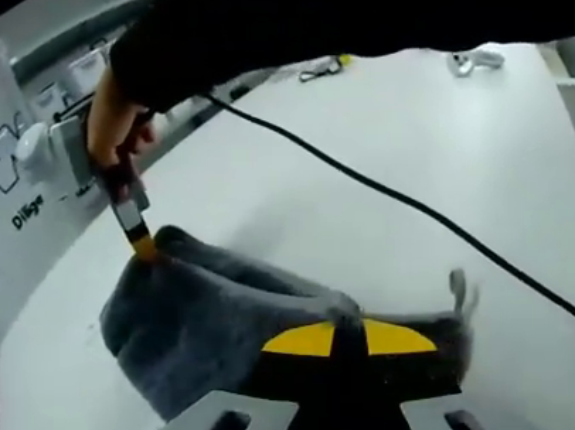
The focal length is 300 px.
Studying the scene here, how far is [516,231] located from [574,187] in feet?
0.305

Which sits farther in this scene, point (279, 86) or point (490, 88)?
point (279, 86)

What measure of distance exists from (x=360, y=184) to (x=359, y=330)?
11.20 inches

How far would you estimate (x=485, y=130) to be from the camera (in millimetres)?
331

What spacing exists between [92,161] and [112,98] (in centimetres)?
7.1

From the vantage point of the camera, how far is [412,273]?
0.765ft

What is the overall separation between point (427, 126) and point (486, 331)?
1.106ft

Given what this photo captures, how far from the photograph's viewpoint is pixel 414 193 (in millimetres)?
308

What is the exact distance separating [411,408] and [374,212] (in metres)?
0.271

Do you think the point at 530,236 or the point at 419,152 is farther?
the point at 419,152

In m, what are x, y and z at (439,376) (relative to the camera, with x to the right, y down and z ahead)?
(0.040, 0.047, 0.068)

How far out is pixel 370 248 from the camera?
28.0 cm

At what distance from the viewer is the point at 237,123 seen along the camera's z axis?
36.66 inches

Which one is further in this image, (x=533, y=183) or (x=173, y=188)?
(x=173, y=188)

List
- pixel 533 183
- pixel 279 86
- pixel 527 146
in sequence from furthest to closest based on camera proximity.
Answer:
pixel 279 86, pixel 527 146, pixel 533 183

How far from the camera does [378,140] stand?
435 millimetres

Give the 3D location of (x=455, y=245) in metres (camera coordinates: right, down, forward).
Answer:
(0.144, 0.029, 0.231)

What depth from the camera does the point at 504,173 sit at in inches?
10.22

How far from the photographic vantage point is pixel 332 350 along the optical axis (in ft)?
0.295

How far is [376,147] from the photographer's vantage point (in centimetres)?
42.1

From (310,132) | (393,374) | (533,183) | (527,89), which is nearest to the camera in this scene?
(393,374)

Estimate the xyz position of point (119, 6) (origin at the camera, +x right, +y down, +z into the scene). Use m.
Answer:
(-1.408, -1.522, 1.632)

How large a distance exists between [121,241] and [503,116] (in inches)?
30.60
